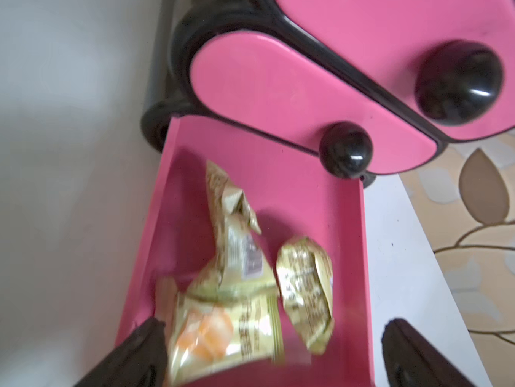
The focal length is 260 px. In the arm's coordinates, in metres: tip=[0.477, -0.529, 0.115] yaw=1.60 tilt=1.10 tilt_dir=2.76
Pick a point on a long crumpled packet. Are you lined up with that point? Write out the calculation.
Long crumpled packet: at (234, 235)
Where the gripper would land, going straight down: (216, 331)
Gap right in the picture ≈ 0.001 m
Gap up in the picture ≈ 0.046 m
Picture right, in the arm's axes = (cos(yaw), sin(yaw)) = (cos(1.60), sin(1.60)) = (-0.029, 1.000)
Picture up, in the arm's axes = (-sin(yaw), cos(yaw)) = (-1.000, -0.029)
Move = gap right × picture right + gap up × picture up = 0.001 × (-0.029, 1.000) + 0.046 × (-1.000, -0.029) = (-0.046, 0.000) m
New position = tip + move = (0.477, -0.529) + (-0.046, 0.000) = (0.431, -0.529) m
Distance to move = √((-0.046)² + 0.000²) = 0.046 m
Lined up (within 0.02 m)? 0.046 ≥ 0.02, so no
